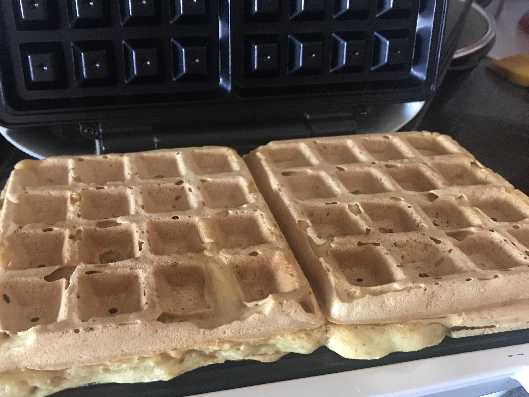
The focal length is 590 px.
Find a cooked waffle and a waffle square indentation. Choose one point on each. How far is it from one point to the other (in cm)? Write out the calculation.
Cooked waffle: pixel (125, 275), depth ≈ 20.0 cm
Waffle square indentation: pixel (423, 257), depth ≈ 21.7 cm
Gap in the image plane ≈ 10.8 cm
Depth gap = 21.7 − 20.0 = 1.7 cm
Total distance = √(gap in the image plane² + depth gap²) = √(10.8² + 1.7²) = 10.9 cm
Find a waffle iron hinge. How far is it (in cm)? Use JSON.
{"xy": [220, 130], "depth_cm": 28.2}
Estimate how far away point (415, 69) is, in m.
0.279
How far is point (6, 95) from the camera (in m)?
0.246
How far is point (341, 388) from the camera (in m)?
0.188
